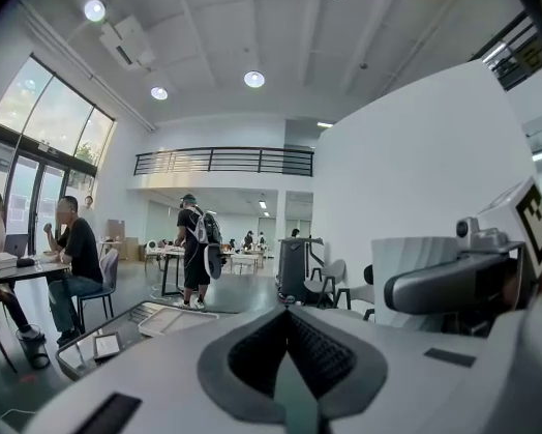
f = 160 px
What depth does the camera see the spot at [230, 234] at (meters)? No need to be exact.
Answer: 6.74 meters
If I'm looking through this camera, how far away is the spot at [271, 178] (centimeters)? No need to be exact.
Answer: 423 centimeters
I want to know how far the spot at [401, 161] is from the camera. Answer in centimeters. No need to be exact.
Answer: 107 centimeters
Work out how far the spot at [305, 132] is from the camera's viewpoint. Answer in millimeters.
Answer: 5235 millimeters
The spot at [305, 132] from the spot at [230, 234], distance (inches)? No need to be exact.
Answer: 203 inches
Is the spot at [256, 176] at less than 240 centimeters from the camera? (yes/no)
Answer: no
